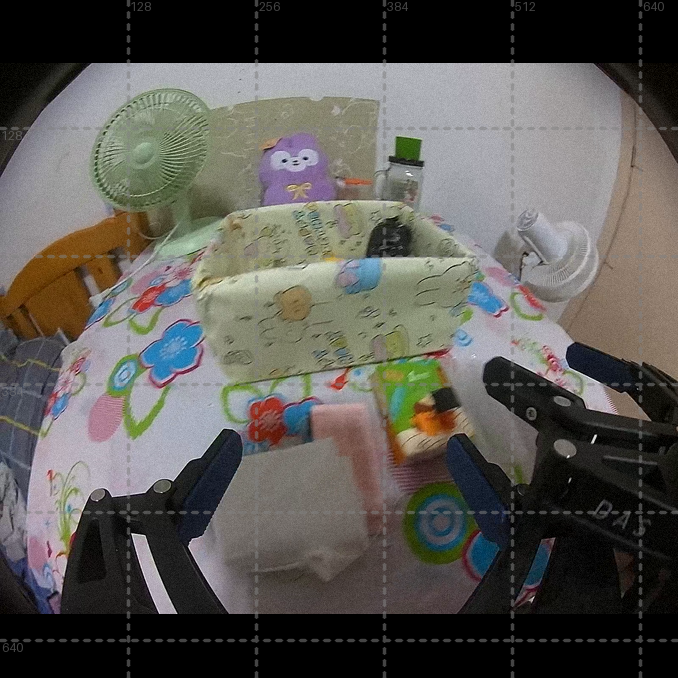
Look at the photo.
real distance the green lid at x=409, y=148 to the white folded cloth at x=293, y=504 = 21.4 in
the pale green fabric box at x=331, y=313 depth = 6.2 in
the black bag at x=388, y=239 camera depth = 8.7 in
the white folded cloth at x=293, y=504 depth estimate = 4.6 in
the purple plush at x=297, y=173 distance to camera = 14.9 in
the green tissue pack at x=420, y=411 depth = 6.5 in
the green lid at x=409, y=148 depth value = 14.0 in
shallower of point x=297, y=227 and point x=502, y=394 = Point x=502, y=394
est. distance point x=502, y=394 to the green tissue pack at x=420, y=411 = 2.9 in
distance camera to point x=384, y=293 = 6.2 in
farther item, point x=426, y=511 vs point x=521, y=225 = Point x=521, y=225
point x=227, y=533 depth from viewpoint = 4.3 in
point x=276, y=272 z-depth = 5.2 in
